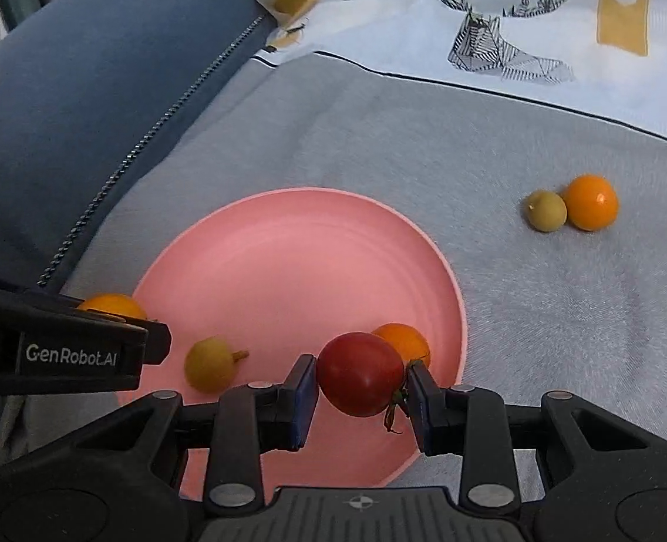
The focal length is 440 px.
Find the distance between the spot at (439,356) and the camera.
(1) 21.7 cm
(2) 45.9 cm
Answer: (1)
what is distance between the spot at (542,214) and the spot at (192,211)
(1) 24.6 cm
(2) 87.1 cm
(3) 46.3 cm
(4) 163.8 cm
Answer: (1)
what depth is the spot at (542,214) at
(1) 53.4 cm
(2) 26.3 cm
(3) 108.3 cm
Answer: (2)
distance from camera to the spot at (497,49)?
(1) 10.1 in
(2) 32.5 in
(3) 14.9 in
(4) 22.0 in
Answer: (3)
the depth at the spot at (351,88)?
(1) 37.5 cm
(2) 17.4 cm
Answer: (1)
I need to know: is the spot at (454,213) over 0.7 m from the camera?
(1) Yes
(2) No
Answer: (2)
